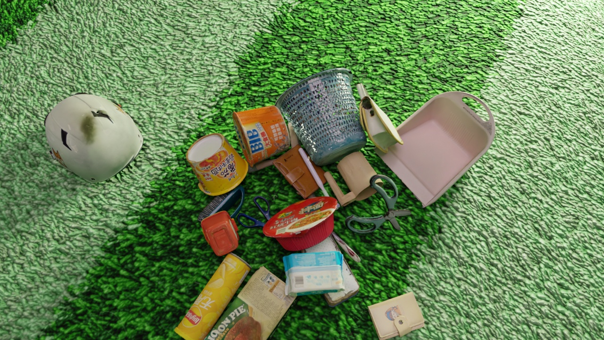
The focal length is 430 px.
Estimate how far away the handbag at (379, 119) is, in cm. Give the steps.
Edge pixels: (357, 84), (393, 145)
Real size ≈ 18.6 cm
Size in the image = √((393 - 357)² + (145 - 84)²) = 71 px
Depth = focal length · real size / size in the image = 430 · 18.6 / 71 = 112.6 cm
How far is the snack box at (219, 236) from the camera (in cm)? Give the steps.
Edge pixels: (213, 214), (230, 252)
Real size ≈ 10.1 cm
Size in the image = √((230 - 213)² + (252 - 214)²) = 42 px
Depth = focal length · real size / size in the image = 430 · 10.1 / 42 = 103.4 cm
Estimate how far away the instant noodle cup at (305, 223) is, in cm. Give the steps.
Edge pixels: (264, 234), (337, 201)
Real size ≈ 19.4 cm
Size in the image = √((337 - 264)² + (234 - 201)²) = 80 px
Depth = focal length · real size / size in the image = 430 · 19.4 / 80 = 104.3 cm
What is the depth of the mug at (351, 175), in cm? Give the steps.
Edge pixels: (332, 191), (373, 168)
Real size ≈ 12.2 cm
Size in the image = √((373 - 332)² + (191 - 168)²) = 47 px
Depth = focal length · real size / size in the image = 430 · 12.2 / 47 = 111.6 cm
